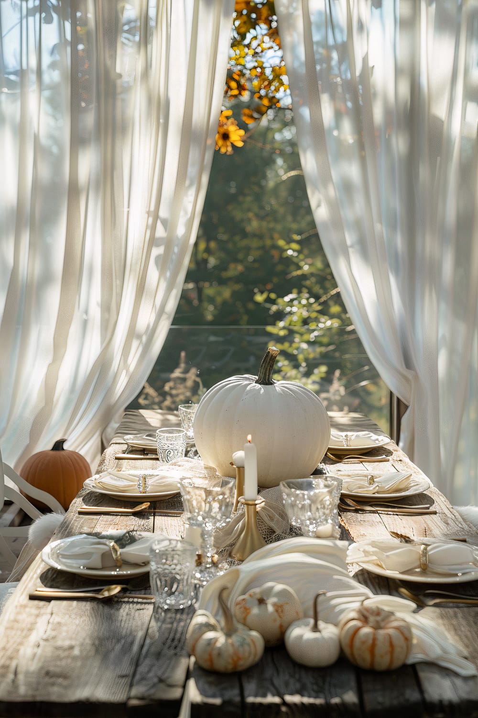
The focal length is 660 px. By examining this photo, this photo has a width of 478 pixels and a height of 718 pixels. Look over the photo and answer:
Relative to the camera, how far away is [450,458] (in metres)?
2.67

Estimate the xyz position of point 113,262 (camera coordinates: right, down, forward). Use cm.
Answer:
(-49, -37, 257)

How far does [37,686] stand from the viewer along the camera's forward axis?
0.78 meters

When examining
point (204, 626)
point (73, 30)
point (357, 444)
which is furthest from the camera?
point (73, 30)

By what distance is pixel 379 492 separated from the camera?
5.08 ft

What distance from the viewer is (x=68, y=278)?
2557mm

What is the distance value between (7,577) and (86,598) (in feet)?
3.83

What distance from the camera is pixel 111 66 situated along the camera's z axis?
2518 mm

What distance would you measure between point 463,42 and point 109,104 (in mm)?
1372

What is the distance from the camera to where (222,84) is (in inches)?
101

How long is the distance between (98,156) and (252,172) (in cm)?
322

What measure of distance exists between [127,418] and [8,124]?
1.20 m

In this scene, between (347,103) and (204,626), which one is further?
(347,103)

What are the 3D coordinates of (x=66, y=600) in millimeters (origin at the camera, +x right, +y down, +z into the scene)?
(-265, 369, 1020)

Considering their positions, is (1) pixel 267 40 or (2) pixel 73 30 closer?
(2) pixel 73 30

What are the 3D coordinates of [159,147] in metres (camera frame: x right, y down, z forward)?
(-0.30, -0.81, 2.55)

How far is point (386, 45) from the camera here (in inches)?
101

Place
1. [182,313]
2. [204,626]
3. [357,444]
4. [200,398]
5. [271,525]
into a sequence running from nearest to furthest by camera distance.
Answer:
[204,626], [271,525], [357,444], [200,398], [182,313]

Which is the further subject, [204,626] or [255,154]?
[255,154]

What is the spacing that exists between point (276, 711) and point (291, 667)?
0.08 meters

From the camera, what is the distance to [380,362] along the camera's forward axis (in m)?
2.63

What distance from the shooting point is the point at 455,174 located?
2.57 meters

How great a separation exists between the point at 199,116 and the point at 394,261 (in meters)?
0.95
